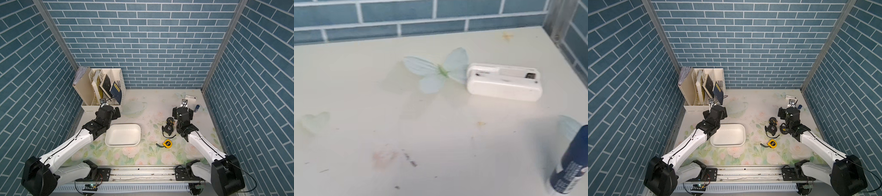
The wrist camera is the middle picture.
> Please work out how wide the white case located at 504,84 is. Give it in cm. Digits only.
4.5
> How long is the white case located at 504,84 in actual size, in cm? Digits only.
10.5
> how far is the upright blue tube located at 577,161 from the white case located at 504,84 in real life
Give it in cm. Digits only.
15.3
> I want to know how far the white case located at 504,84 is from the camera. Give it in cm. Digits only.
40.2
